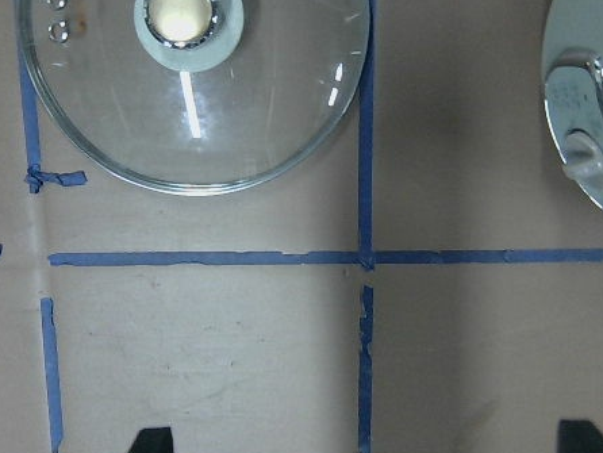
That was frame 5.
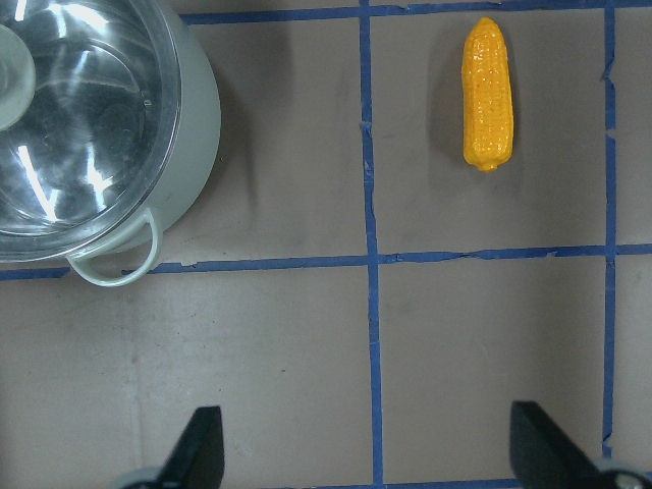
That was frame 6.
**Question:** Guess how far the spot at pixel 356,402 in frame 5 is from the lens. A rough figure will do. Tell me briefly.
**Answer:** Close to 49 centimeters.

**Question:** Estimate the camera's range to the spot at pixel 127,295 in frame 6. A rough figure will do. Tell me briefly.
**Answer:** Around 47 centimeters.

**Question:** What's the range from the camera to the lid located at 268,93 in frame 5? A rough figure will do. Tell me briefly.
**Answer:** Approximately 44 centimeters.

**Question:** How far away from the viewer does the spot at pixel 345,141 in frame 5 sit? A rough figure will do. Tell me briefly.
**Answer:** Around 45 centimeters.

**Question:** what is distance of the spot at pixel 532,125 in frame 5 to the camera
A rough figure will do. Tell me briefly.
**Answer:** Its depth is about 44 centimeters.

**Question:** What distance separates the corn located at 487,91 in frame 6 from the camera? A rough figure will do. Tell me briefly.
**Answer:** It's roughly 42 centimeters from the lens.

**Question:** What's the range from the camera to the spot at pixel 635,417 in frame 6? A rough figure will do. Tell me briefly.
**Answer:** 48 centimeters or so.

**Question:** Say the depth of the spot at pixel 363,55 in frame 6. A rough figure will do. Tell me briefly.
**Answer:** 45 centimeters, roughly.

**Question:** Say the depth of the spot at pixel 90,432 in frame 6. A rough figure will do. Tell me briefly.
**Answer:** Roughly 48 centimeters.

